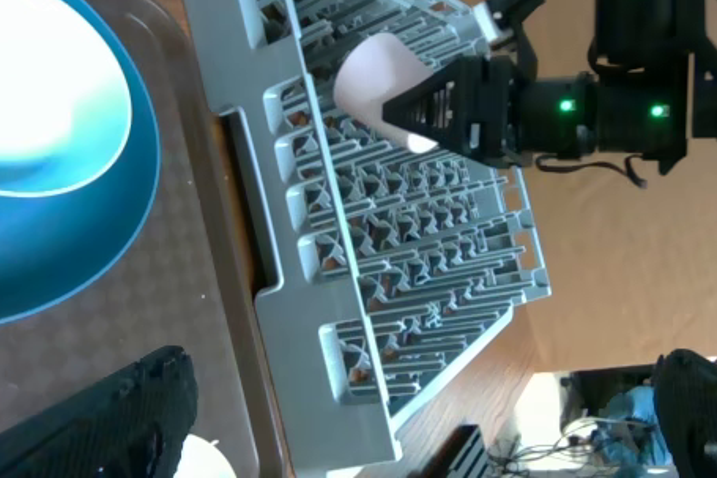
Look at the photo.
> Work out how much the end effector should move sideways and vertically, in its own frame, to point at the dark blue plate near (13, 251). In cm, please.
left: 22.0 cm and down: 7.4 cm
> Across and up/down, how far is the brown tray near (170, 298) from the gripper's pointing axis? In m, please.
left: 0.176 m and down: 0.148 m
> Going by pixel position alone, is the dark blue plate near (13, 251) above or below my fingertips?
above
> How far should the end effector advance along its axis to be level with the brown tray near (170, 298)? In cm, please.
~21.5 cm
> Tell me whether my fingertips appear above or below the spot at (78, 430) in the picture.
above
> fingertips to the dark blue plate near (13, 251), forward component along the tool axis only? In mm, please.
~159 mm
